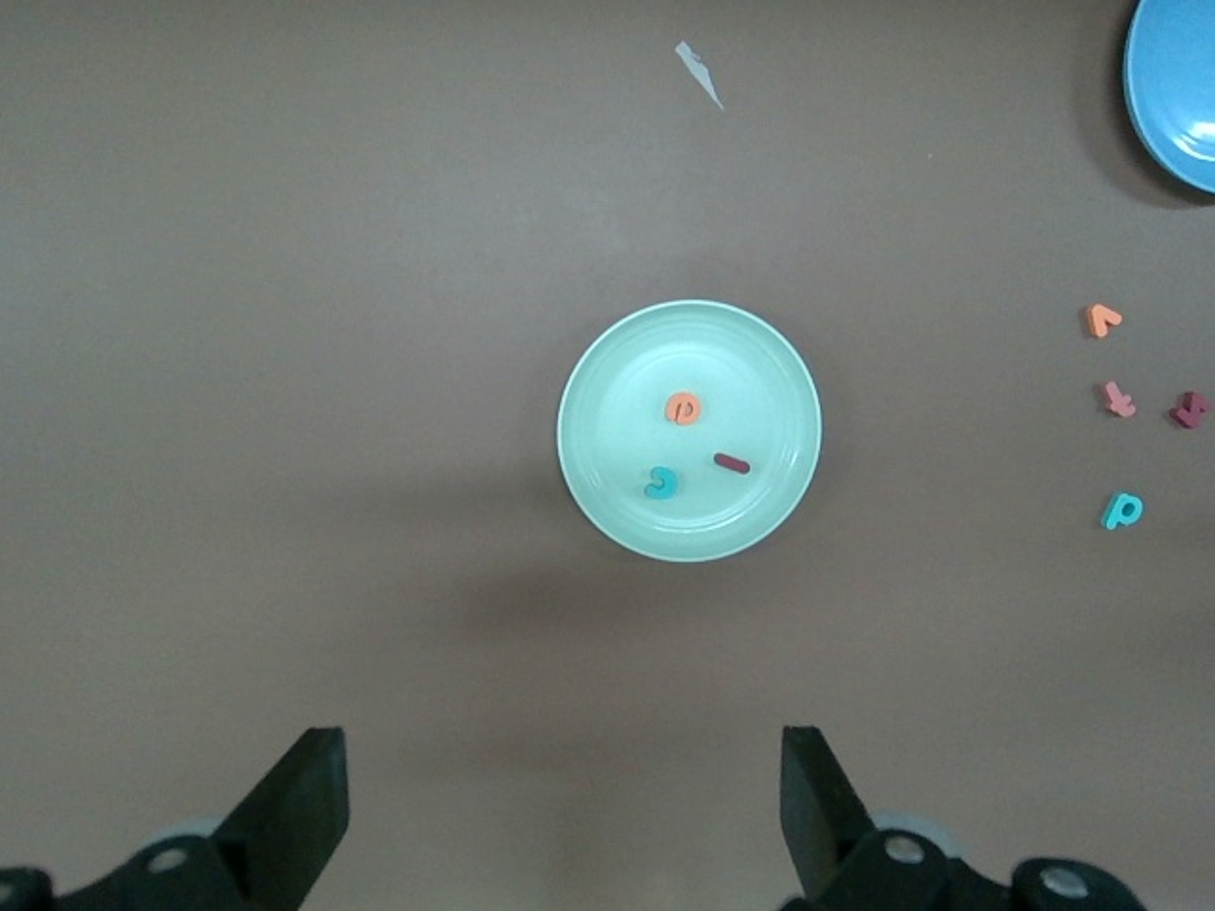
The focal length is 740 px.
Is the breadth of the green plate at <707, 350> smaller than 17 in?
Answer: Yes.
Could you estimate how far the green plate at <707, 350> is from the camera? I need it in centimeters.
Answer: 55.5
